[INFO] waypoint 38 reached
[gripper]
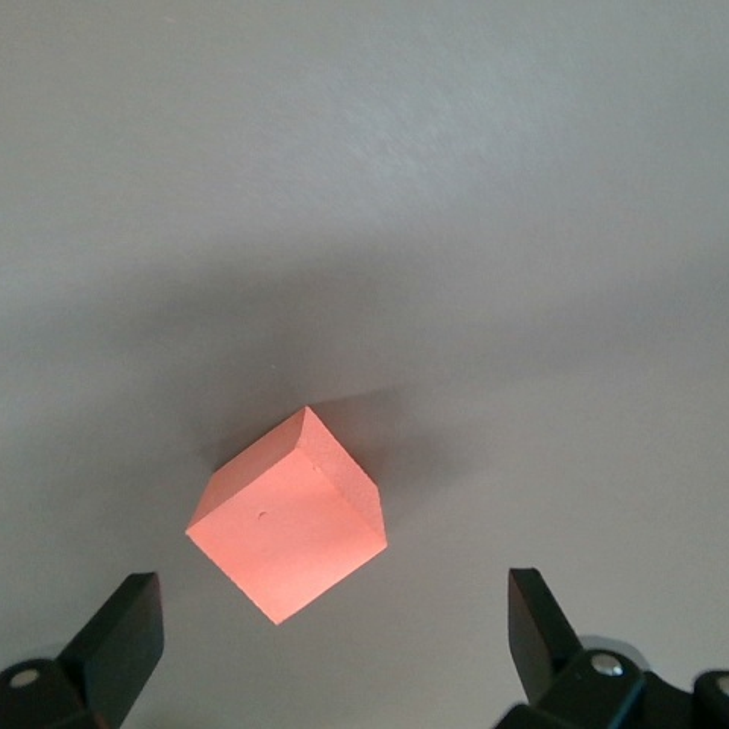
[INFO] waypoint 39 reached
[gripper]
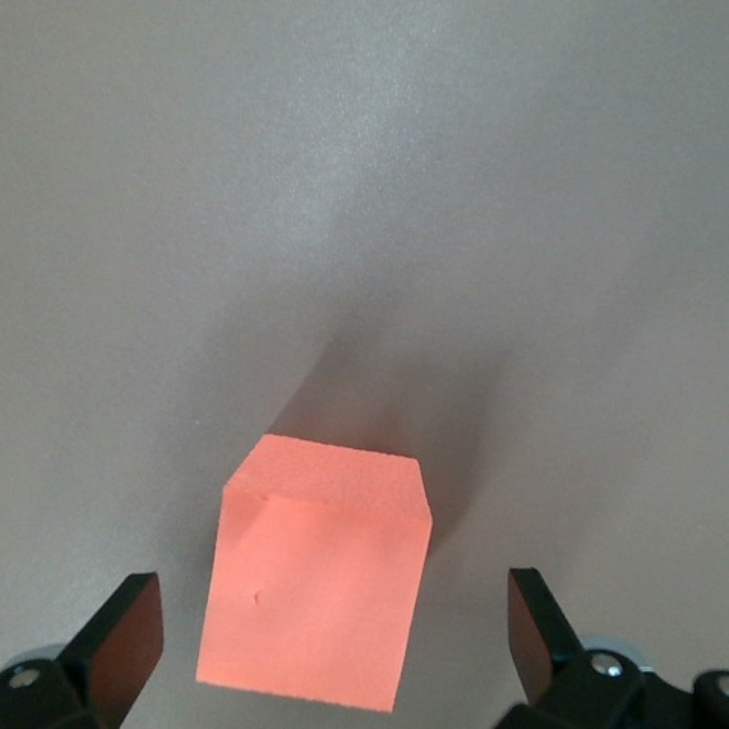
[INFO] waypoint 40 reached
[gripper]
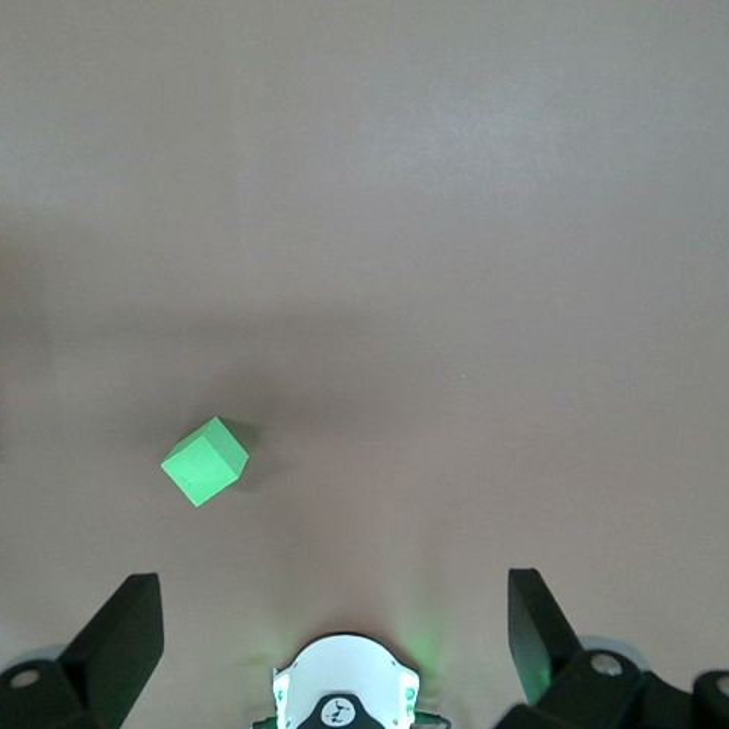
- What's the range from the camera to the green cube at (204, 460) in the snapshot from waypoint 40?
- ~623 millimeters
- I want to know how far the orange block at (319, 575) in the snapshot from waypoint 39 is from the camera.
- ~170 millimeters
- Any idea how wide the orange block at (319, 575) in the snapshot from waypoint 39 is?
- ~60 millimeters
